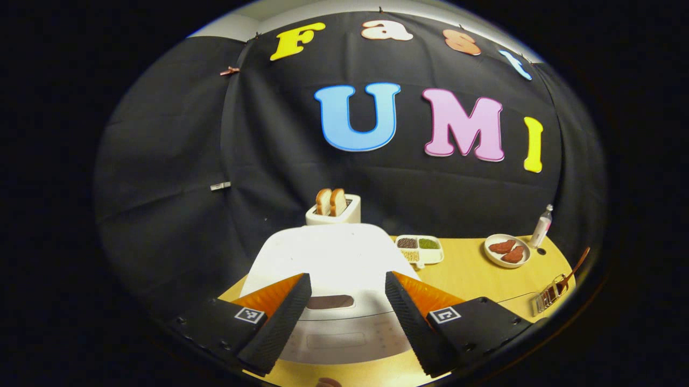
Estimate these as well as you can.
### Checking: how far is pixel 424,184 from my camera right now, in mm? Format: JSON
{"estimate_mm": 594}

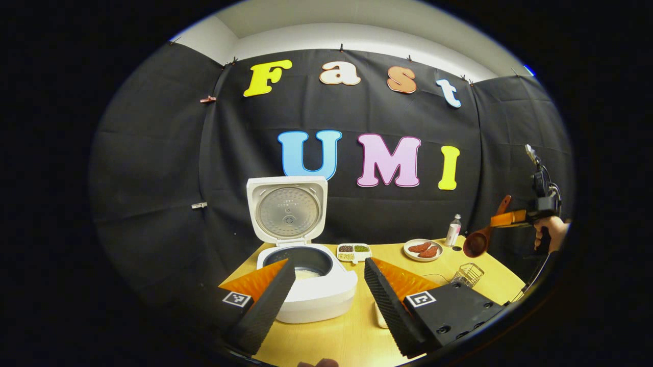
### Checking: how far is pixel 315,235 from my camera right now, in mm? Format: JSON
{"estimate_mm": 539}

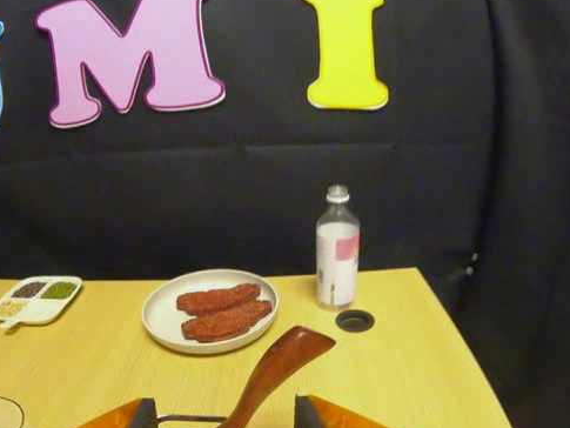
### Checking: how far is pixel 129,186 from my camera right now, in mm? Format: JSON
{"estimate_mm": 704}

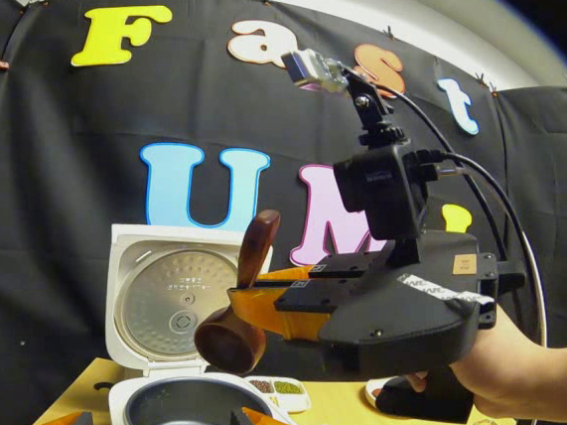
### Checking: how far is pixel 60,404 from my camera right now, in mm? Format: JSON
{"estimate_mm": 380}

